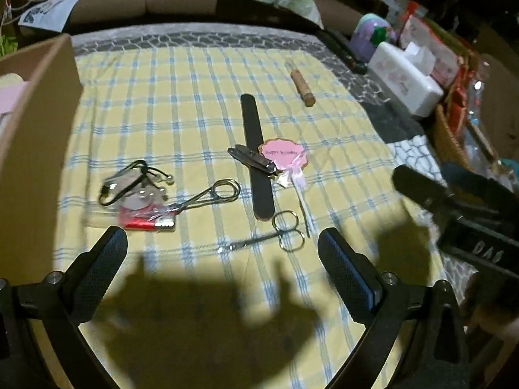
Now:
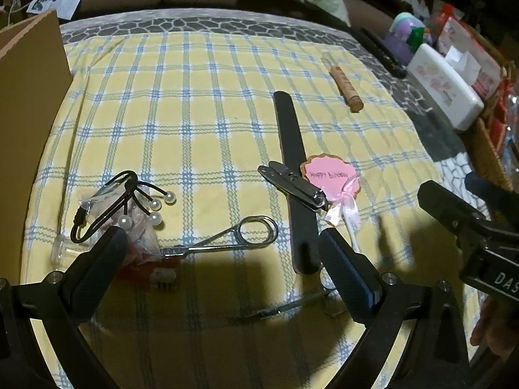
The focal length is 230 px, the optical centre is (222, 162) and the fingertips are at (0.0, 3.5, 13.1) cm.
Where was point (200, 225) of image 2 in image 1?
[188, 187]
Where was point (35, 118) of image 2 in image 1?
[57, 122]
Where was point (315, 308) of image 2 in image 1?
[273, 244]
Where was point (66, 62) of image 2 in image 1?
[78, 77]
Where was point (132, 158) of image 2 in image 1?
[138, 146]
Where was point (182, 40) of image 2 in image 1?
[168, 54]
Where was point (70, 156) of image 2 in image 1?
[90, 148]
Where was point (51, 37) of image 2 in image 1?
[68, 58]
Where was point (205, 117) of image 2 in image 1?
[189, 116]
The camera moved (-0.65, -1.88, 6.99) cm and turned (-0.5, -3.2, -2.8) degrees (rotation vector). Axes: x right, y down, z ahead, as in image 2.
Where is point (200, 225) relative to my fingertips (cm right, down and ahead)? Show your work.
In image 1: (188, 187)
Lens distortion: small
Corrected for the turn = (188, 187) rotated by (0.5, 3.2, 2.8) degrees = (200, 183)
Parallax in y = 183 - 225 = -42 px
Pixels from centre = 183 - 162 = 21 px
Depth = (focal length · move down - pixels from centre · move ahead) / parallax = (230 · (-1.88) - 21 · 6.99) / (-42) = (-432.4 - 146.79) / (-42) = -579.19 / (-42) = 13.8 cm
Right of the camera = (x - centre x) · depth / focal length = (200 - 222) · 13.8 / 230 = -1.3 cm
Down from the camera = (y - centre y) · depth / focal length = (225 - 162) · 13.8 / 230 = 3.8 cm
Offset = (right, down, depth) - fingertips = (-1.3, 3.8, 13.8) - (0.0, 3.5, 13.1) = (-1.3, 0.3, 0.7) cm
Between the fingers? maybe
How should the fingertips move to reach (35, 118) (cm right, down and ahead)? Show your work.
In image 1: (57, 122)
Lens distortion: too large to triangulate
Depth by eye ≈ 13.5 cm
Right of the camera ≈ -14.7 cm
Down from the camera ≈ -3.5 cm
Offset = (right, down, depth) - fingertips = (-14.7, -3.5, 13.5) - (0.0, 3.5, 13.1) = (-14.7, -7.0, 0.4) cm
Between the fingers? no
